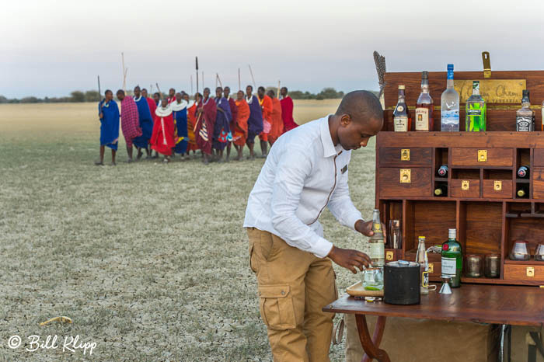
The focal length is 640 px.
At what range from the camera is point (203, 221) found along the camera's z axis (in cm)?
892

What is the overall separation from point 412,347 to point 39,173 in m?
13.0

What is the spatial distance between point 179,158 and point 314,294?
50.2ft

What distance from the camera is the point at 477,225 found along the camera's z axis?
11.6 ft

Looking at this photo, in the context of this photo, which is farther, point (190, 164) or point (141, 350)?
point (190, 164)

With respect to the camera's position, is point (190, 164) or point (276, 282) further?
point (190, 164)

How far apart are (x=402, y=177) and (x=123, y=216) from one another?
6.61 m

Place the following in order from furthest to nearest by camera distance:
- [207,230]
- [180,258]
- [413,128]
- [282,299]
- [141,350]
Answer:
[207,230], [180,258], [141,350], [413,128], [282,299]

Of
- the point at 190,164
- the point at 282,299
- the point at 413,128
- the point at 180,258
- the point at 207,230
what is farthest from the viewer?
the point at 190,164

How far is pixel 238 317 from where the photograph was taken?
487 cm

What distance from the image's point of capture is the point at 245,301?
5277 mm

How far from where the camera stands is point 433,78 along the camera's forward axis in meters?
3.55

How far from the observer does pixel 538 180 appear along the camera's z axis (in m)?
3.21

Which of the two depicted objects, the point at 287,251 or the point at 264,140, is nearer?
the point at 287,251

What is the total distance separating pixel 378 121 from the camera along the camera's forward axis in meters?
2.70

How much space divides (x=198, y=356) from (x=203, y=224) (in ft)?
15.0

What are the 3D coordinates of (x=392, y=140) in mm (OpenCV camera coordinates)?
(631, -214, 3383)

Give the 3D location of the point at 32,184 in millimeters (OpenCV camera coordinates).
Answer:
(-4803, 70, 12898)

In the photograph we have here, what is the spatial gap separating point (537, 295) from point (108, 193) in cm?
939

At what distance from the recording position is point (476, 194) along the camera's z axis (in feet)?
10.8

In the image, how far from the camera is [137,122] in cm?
1652

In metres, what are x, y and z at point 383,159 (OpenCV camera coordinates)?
(0.59, -0.11, 3.39)

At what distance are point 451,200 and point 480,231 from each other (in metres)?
0.28
